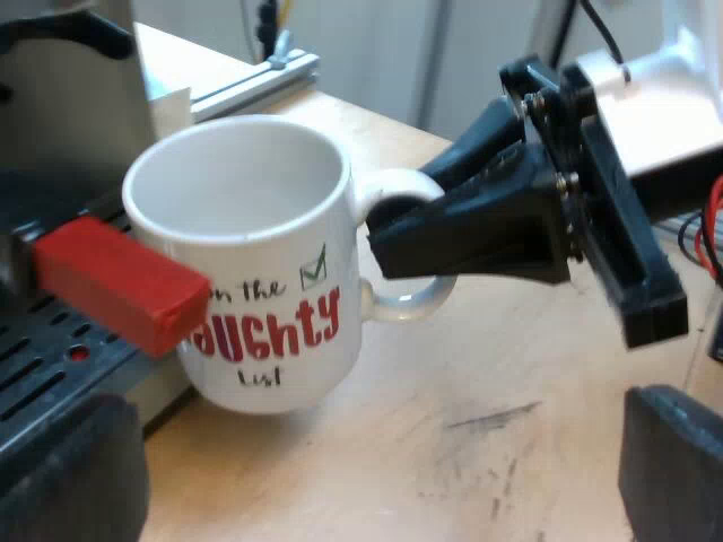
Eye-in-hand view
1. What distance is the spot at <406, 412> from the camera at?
0.411 m
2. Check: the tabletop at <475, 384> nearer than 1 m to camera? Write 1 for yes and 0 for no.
1
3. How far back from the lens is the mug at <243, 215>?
0.296 m
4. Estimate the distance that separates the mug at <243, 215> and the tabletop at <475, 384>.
0.207 m
